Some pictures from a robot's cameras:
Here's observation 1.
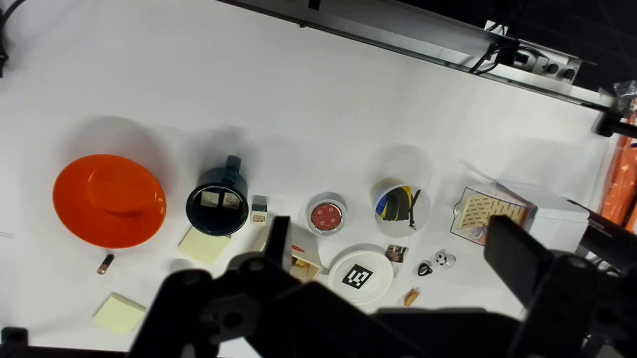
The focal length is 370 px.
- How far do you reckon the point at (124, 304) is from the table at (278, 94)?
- 540 mm
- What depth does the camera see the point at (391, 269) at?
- 834 mm
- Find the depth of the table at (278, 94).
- 661 mm
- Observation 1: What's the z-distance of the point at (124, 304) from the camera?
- 762 mm
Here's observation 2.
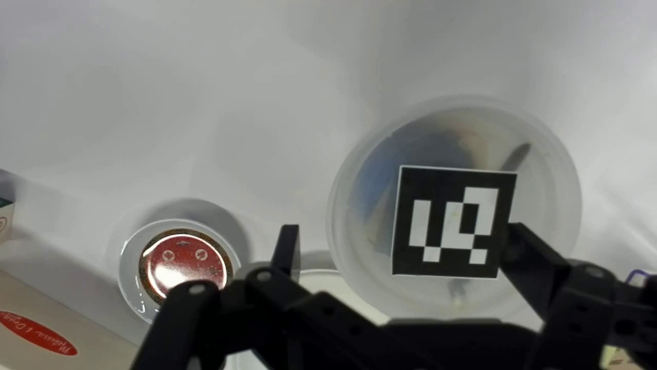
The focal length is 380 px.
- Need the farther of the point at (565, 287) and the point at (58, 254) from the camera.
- the point at (58, 254)
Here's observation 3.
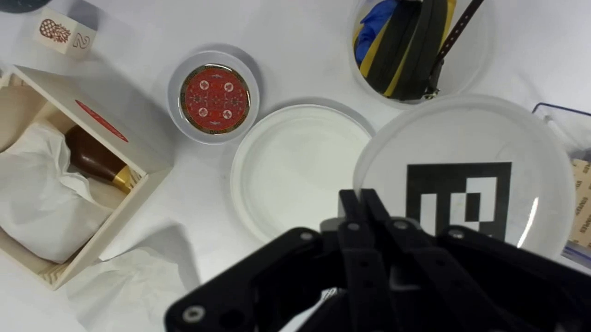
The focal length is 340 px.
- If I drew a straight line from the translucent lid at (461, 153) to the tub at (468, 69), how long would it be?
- 201 mm
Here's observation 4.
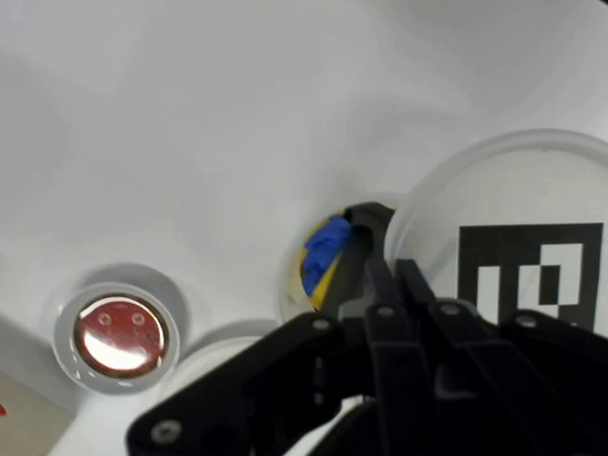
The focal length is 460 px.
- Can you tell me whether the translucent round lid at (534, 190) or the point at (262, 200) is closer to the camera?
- the translucent round lid at (534, 190)
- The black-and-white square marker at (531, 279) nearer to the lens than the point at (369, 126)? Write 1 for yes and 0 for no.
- 1
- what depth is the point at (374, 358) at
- 98 mm
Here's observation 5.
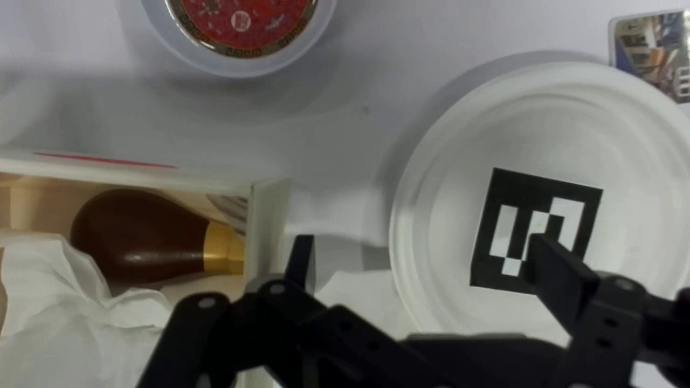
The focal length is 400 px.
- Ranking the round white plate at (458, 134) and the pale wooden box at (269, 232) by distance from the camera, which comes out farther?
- the round white plate
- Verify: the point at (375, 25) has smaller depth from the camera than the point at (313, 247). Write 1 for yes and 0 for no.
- 0
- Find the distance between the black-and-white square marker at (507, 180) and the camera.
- 189 mm
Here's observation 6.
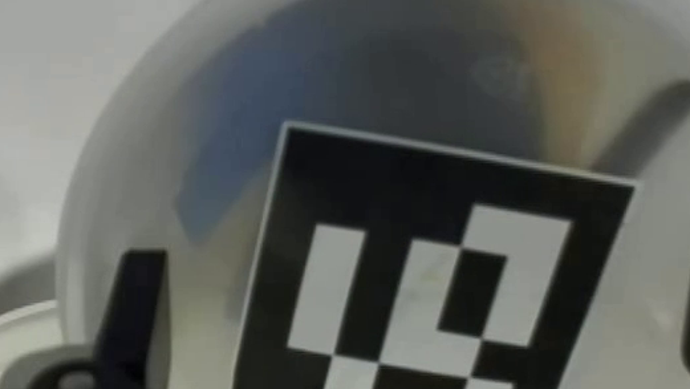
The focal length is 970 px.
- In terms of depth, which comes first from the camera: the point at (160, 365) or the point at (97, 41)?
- the point at (160, 365)
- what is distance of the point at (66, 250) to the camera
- 233 mm
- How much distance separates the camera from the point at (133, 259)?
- 149 mm
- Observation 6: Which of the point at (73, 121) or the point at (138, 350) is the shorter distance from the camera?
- the point at (138, 350)
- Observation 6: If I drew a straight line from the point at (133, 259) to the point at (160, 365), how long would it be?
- 19 mm
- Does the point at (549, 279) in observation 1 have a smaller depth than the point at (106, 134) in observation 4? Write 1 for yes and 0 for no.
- 1
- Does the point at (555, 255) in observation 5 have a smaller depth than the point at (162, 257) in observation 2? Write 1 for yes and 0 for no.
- 1
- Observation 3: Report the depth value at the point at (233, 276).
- 99 mm
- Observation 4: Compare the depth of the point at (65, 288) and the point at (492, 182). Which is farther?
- the point at (65, 288)
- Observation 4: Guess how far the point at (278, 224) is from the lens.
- 323 mm
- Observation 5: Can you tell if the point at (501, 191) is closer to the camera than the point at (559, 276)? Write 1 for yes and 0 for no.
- 0
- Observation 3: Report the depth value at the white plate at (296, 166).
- 346 mm
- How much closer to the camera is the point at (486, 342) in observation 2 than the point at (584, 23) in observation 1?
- 1464 mm
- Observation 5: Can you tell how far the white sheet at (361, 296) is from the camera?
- 198 mm
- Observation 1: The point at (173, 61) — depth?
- 615 mm
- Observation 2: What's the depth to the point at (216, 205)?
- 265 mm
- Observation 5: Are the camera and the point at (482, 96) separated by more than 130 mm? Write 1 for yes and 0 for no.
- 1
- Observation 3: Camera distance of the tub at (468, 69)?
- 337 mm
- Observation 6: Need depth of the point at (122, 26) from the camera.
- 216 mm
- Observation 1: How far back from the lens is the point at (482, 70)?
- 703 mm
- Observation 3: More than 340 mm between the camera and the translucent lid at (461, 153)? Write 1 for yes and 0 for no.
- 0
